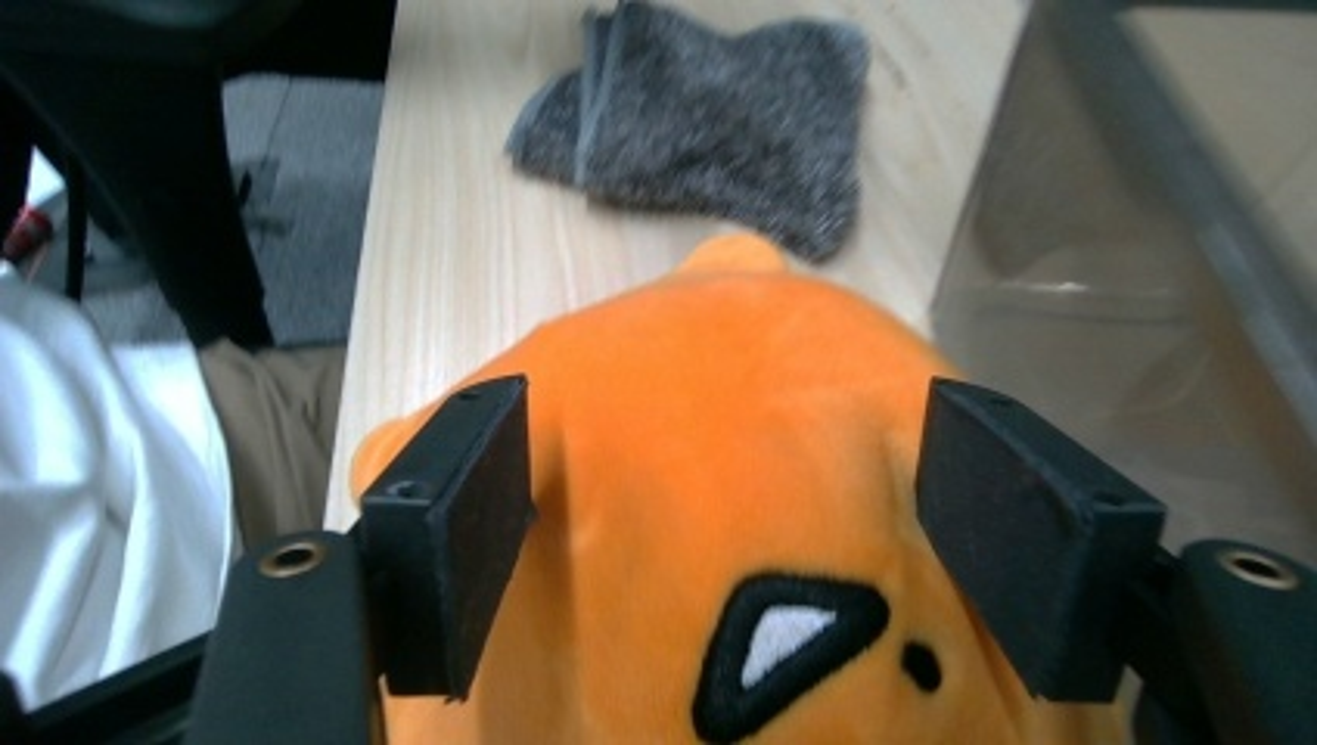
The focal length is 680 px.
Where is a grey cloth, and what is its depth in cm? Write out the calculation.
Location: (700, 119)
Opposite edges: (576, 71), (854, 149)
Size in the image = sqrt((854 - 576)**2 + (149 - 71)**2) = 289 px
Actual size ~ 12.4 cm
Distance = focal length * actual size / size in the image = 680 * 12.4 / 289 = 29.2 cm
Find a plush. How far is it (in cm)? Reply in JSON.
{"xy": [734, 609], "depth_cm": 7.7}
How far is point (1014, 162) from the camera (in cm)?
18.2
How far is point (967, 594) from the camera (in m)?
0.079
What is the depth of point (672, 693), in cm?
8.3
